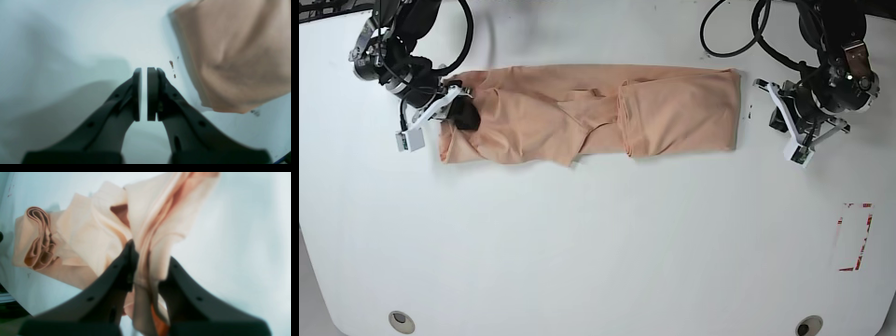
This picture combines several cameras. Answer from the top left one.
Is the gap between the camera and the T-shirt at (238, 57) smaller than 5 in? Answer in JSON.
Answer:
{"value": false}
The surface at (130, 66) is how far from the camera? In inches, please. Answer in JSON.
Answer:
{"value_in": 6.2}
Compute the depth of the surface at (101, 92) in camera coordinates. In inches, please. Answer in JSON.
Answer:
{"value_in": 6.5}
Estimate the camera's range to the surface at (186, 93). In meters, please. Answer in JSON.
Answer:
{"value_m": 0.167}
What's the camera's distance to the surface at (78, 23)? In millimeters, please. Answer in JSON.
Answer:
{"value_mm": 154}
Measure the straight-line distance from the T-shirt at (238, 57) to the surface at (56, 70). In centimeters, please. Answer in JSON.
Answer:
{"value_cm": 24.2}
